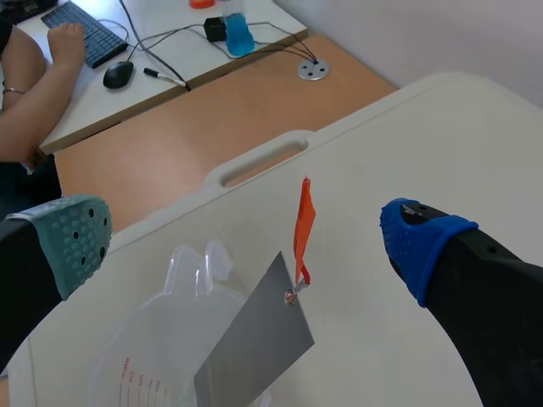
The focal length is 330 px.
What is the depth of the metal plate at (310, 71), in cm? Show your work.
True span ≈ 7.2 cm
Edges: (298, 70), (329, 70)
Apparent span = 329 − 298 = 31 px
Distance from the camera = focal length × true span ÷ apparent span = 330 × 7.2 ÷ 31 = 76.6 cm
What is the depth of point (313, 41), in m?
0.82
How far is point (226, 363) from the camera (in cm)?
18.5
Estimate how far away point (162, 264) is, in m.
0.29
